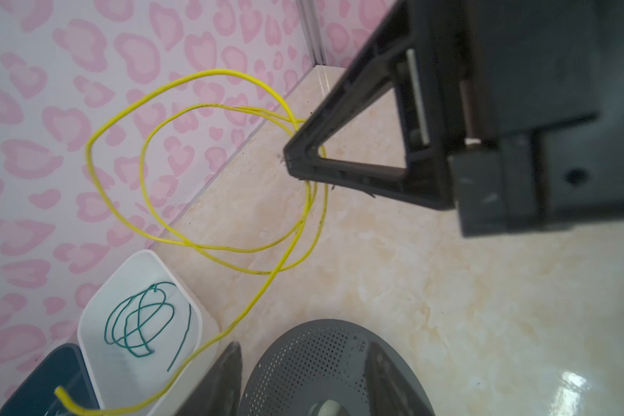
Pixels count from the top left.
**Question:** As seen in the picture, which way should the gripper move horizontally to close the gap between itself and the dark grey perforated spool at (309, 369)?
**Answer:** Right.

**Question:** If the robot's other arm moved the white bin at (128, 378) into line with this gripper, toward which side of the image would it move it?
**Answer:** Right.

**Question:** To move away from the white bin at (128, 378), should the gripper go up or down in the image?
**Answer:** Up.

